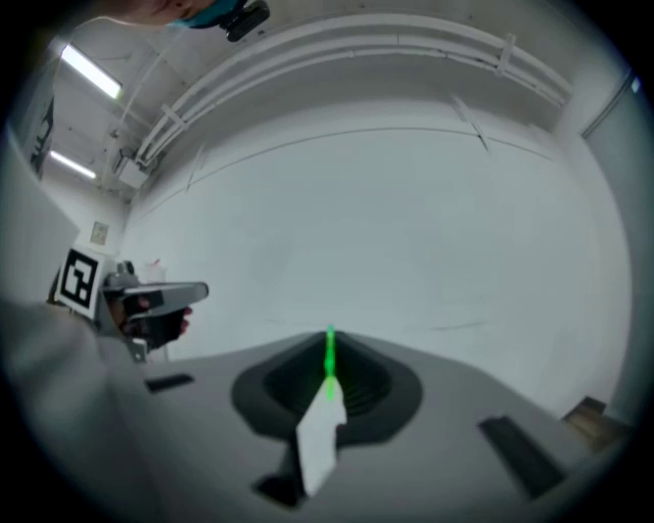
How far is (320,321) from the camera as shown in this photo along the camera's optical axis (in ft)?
2.049

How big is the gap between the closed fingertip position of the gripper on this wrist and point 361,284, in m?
0.533

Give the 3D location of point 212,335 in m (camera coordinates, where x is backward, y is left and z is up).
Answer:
(-0.746, 0.719, -0.486)

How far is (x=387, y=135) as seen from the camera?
74.0 centimetres

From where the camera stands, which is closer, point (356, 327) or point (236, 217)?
point (356, 327)

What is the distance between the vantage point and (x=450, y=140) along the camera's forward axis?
641mm

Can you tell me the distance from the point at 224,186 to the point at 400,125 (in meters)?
1.294

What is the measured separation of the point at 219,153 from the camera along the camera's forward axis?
121.0 cm

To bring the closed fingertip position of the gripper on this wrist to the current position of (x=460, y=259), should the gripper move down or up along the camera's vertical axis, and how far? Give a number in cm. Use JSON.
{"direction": "up", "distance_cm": 3.8}

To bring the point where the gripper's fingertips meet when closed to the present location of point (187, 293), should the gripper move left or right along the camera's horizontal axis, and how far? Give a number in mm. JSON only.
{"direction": "left", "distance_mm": 159}

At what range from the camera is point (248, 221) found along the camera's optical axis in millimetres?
830

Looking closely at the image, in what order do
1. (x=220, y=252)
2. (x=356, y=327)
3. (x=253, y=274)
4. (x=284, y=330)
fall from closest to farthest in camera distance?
(x=356, y=327)
(x=284, y=330)
(x=253, y=274)
(x=220, y=252)

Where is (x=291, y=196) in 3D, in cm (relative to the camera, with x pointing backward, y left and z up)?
(-79.0, 20.4, 32.4)

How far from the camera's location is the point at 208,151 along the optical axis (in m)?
1.301

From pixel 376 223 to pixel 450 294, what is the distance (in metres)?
0.433

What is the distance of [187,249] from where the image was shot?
957mm

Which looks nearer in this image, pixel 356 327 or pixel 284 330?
pixel 356 327

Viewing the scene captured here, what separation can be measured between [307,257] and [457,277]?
65.6 centimetres

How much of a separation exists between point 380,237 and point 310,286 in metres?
0.374

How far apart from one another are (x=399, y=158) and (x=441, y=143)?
31.8 centimetres

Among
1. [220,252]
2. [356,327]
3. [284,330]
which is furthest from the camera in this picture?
[220,252]

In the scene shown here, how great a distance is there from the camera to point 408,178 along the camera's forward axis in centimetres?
66.0

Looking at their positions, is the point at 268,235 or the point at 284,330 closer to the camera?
the point at 284,330

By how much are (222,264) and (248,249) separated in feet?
0.735

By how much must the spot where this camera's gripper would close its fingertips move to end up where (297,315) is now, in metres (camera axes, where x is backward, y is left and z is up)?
(-0.546, 0.134, -0.209)

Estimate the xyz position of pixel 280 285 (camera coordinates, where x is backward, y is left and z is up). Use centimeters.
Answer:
(-70.1, 23.1, -13.8)

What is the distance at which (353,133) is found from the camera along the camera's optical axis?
79.6 centimetres
